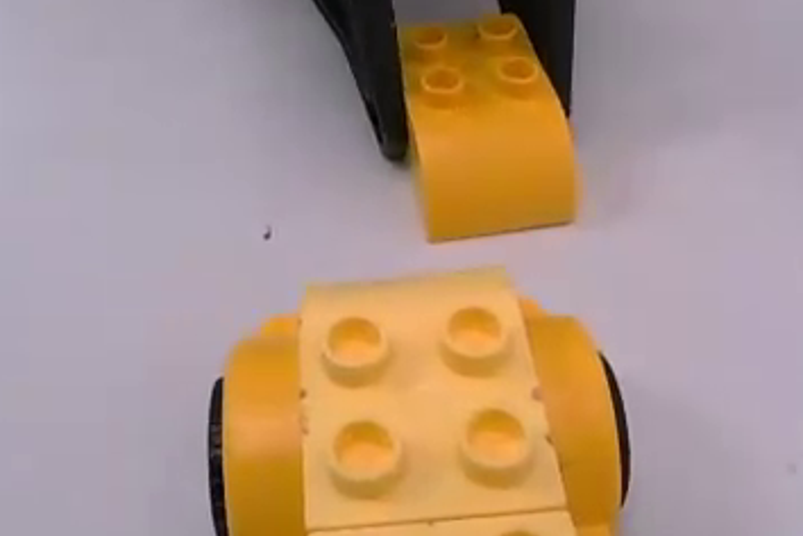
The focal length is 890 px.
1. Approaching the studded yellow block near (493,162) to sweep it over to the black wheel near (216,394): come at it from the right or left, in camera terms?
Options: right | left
right
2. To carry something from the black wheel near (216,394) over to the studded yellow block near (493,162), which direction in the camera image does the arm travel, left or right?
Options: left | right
right
